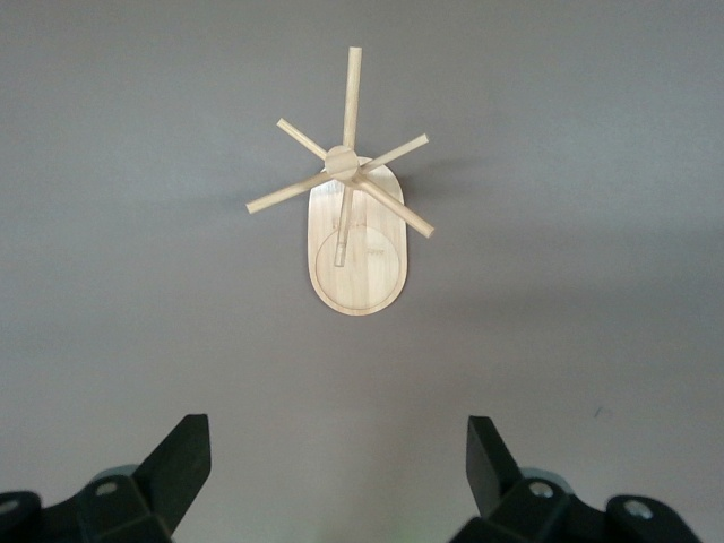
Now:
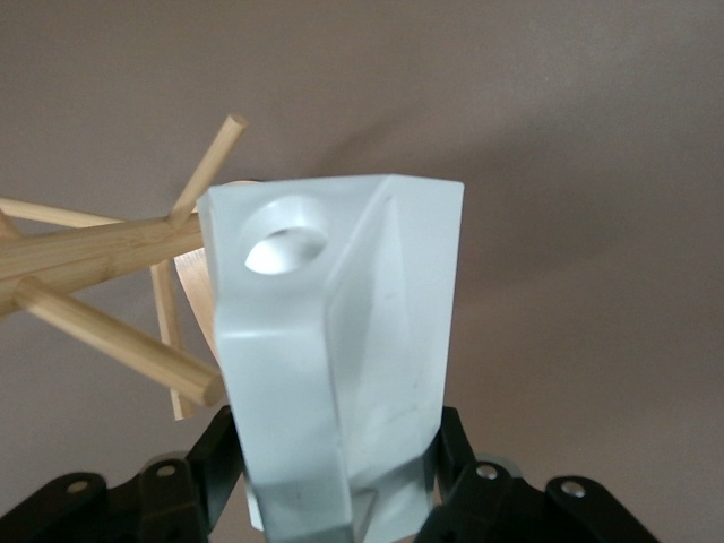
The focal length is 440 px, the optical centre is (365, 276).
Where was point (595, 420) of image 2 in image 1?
[517, 387]
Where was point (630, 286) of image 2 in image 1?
[567, 312]
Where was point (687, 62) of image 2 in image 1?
[642, 197]
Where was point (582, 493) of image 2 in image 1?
on the gripper
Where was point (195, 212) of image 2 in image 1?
[369, 169]
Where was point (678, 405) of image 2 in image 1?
[568, 396]
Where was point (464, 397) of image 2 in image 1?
[446, 342]
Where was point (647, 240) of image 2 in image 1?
[587, 288]
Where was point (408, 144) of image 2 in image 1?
[475, 178]
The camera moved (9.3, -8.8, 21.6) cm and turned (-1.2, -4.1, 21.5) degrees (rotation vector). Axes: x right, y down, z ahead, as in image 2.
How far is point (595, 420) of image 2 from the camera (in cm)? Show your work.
In image 1: (517, 387)
Lens distortion: small
Corrected for the turn = (517, 387) rotated by (1.2, 4.1, -21.5) degrees = (582, 310)
Shift in y = 310 - 420 = -110 px
Pixels from centre = 310 - 276 = 34 px
Depth = (focal length · move down - pixels from centre · move ahead) / shift = (440 · (-8.8) - 34 · 21.6) / (-110) = (-3872 - 734.4) / (-110) = -4606.4 / (-110) = 41.9 cm
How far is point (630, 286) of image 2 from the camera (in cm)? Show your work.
In image 1: (567, 312)
Lens distortion: small
Corrected for the turn = (567, 312) rotated by (1.2, 4.1, -21.5) degrees = (603, 219)
Shift in y = 219 - 286 = -67 px
Pixels from centre = 219 - 276 = -57 px
Depth = (focal length · move down - pixels from centre · move ahead) / shift = (440 · (-8.8) - (-57) · 21.6) / (-67) = (-3872 - (-1231.2)) / (-67) = -2640.8 / (-67) = 39.4 cm
